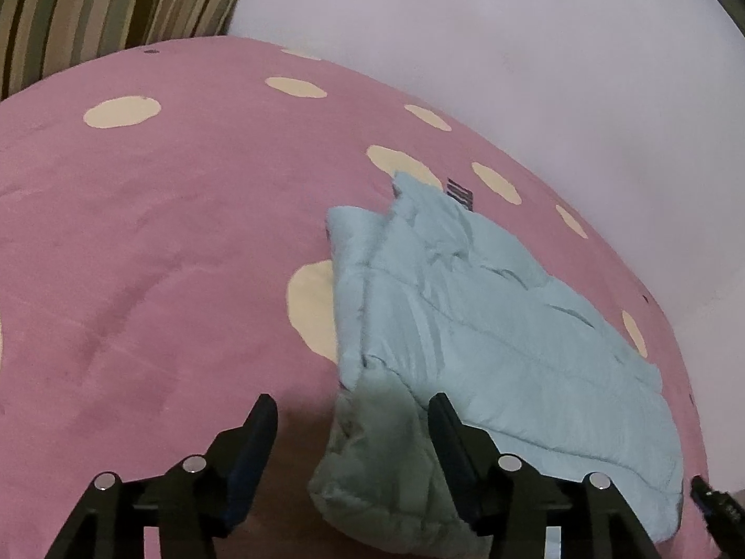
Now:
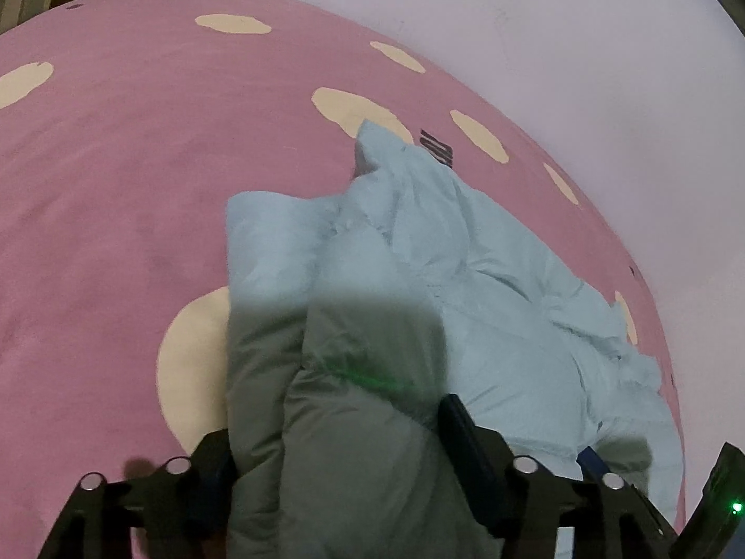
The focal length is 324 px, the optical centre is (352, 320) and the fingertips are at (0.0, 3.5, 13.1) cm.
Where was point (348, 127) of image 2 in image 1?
[394, 175]
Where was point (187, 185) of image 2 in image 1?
[292, 200]
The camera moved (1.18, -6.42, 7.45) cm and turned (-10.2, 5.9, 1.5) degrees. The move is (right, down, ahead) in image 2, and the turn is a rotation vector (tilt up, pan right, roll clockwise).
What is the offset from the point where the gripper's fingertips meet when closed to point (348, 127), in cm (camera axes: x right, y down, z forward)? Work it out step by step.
In image 1: (394, 175)
Lens distortion: too large to triangulate
Estimated depth ≈ 22.7 cm
Right of the camera ≈ -0.3 cm
Down from the camera ≈ -15.6 cm
From the fingertips = (right, down, depth) - fingertips = (-0.3, -15.6, 22.7) - (0.0, 3.5, 13.1) = (-0.3, -19.1, 9.6) cm
Would closing now pinch that exact spot? no
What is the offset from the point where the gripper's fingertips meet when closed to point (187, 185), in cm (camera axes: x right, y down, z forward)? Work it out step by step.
In image 1: (292, 200)
Lens distortion: too large to triangulate
Estimated depth ≈ 14.0 cm
Right of the camera ≈ -8.5 cm
Down from the camera ≈ -7.0 cm
From the fingertips = (right, down, depth) - fingertips = (-8.5, -7.0, 14.0) - (0.0, 3.5, 13.1) = (-8.5, -10.5, 0.9) cm
Would closing now pinch that exact spot? no
